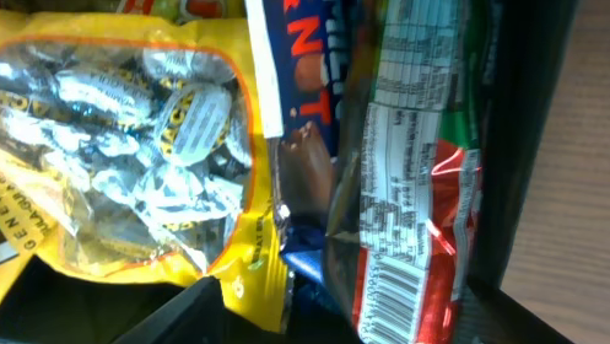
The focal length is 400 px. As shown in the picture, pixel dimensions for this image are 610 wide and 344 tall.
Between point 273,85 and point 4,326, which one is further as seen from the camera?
point 4,326

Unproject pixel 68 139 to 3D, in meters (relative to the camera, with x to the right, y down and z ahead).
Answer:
(-0.068, -0.010, 0.120)

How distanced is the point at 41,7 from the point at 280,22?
91mm

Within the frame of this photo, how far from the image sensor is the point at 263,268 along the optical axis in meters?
0.142

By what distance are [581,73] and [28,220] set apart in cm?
19.9

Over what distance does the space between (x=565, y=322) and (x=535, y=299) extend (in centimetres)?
1.9

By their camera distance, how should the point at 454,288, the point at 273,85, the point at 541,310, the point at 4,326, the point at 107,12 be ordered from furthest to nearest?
the point at 541,310, the point at 4,326, the point at 107,12, the point at 273,85, the point at 454,288

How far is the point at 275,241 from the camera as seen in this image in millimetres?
138

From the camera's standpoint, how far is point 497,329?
0.067 meters

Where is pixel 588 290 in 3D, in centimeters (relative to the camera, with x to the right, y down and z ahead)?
(12.6, 5.3, 16.8)

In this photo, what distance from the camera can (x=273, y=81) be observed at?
10.5 cm

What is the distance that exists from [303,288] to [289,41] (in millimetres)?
93

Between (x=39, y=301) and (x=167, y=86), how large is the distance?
0.108 metres

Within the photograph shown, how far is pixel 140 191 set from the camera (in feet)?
0.420

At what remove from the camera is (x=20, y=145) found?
0.404 ft

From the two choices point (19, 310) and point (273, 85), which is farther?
point (19, 310)

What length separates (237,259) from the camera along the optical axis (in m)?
0.140

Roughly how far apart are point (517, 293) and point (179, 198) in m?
0.154

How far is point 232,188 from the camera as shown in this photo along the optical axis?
127 millimetres

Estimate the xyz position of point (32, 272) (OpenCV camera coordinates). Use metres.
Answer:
(-0.109, 0.040, 0.169)

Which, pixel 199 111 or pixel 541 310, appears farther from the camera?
pixel 541 310

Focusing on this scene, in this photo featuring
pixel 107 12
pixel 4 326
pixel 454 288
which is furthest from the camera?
pixel 4 326

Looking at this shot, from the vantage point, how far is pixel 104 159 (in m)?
0.123
